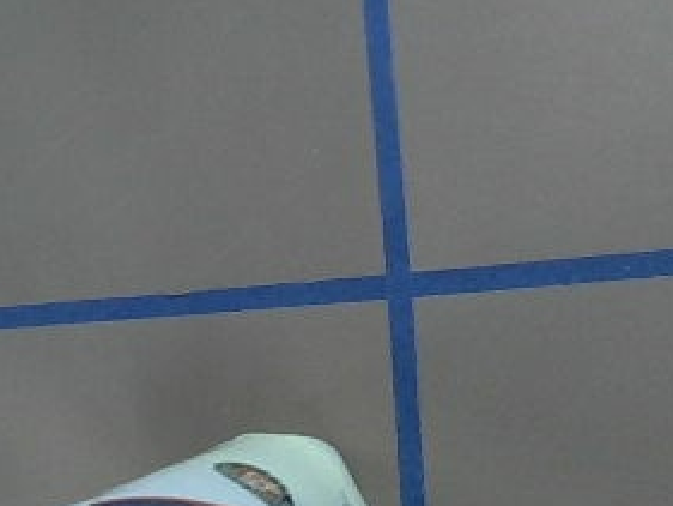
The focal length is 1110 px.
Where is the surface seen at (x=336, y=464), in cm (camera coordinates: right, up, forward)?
(0.0, -8.3, 43.7)

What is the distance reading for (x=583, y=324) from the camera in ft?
1.438

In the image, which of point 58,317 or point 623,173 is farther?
point 58,317

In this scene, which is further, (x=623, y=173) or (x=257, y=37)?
(x=257, y=37)

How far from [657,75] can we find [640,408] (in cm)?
12.5

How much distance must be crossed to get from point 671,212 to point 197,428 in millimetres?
206

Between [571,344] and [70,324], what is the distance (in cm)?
21.1

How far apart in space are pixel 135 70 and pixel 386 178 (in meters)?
0.121

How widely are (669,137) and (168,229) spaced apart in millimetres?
201

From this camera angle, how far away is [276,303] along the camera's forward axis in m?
0.463

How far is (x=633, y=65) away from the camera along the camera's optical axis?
44.0cm

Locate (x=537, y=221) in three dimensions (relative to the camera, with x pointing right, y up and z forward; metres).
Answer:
(0.077, 0.012, 0.444)

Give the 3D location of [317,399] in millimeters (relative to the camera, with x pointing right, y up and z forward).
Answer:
(-8, -60, 457)

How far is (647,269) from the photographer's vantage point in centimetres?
43.5

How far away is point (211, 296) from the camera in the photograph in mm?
468

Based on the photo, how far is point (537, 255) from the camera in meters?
0.443

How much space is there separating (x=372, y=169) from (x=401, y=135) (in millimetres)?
17

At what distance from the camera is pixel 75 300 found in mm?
481

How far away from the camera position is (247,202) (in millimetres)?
467

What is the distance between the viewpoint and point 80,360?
0.479 metres
